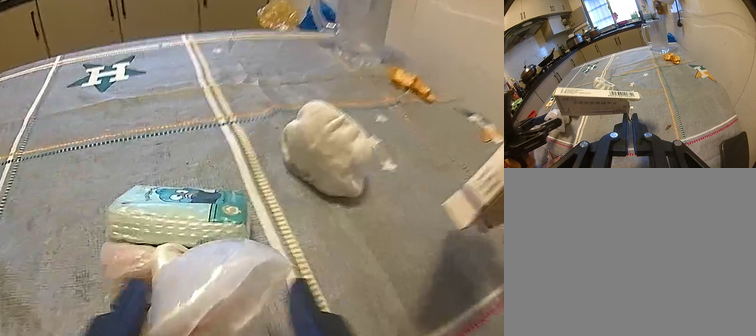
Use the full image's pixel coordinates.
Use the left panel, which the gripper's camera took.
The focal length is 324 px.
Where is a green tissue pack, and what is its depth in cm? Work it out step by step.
Pixel: (178, 213)
Endpoints: (106, 214), (249, 219)
Size in the image = √((249 - 106)² + (219 - 214)²) = 143 px
True size ≈ 7.6 cm
Depth = focal length × true size / size in the image = 324 × 7.6 / 143 = 17.2 cm
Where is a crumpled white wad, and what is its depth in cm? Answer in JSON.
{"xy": [326, 152], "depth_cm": 20.0}
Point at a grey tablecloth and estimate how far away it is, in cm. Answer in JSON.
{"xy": [63, 178], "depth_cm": 24.0}
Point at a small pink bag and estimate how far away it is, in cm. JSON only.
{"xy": [128, 260], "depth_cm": 15.1}
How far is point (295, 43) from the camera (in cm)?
45.2
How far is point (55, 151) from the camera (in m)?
0.267
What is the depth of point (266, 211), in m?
0.214
